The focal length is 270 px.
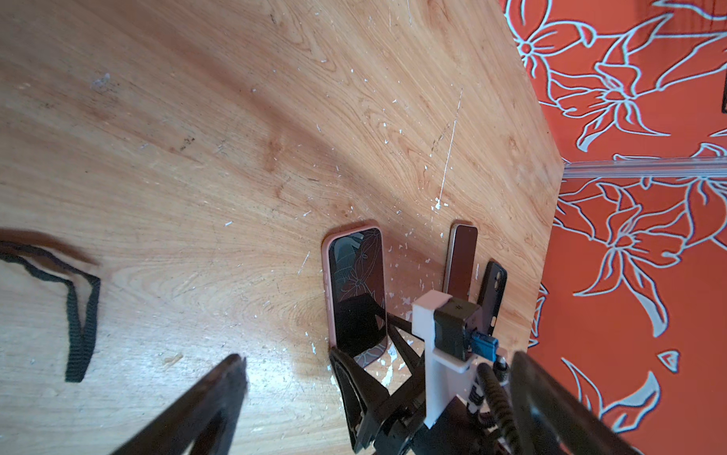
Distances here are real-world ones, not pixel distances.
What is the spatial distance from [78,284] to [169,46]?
14.8cm

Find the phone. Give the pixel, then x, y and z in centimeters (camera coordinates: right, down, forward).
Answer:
[356,290], at (-0.7, 6.2, 28.7)

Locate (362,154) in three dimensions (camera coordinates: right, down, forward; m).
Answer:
(-0.001, -0.074, 0.285)

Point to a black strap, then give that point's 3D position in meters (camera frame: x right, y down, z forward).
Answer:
(81, 354), at (-0.166, 0.069, 0.166)

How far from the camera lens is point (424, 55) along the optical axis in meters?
0.332

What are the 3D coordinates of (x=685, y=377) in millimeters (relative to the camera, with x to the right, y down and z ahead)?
(688, 298, 558)

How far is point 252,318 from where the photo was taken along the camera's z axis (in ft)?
0.756

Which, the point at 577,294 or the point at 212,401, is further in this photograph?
the point at 577,294

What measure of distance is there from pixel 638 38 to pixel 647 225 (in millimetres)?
457

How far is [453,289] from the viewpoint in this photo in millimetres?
420

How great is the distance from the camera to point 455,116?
0.389m

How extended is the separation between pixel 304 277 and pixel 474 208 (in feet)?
1.062

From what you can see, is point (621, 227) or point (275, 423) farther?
point (621, 227)

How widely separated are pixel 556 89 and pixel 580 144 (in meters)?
0.225

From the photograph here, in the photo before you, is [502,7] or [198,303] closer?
[198,303]

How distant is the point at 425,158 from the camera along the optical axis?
354mm

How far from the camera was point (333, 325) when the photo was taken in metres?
0.278

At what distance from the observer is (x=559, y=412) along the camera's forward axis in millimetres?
66

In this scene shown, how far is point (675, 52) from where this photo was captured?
0.441 m
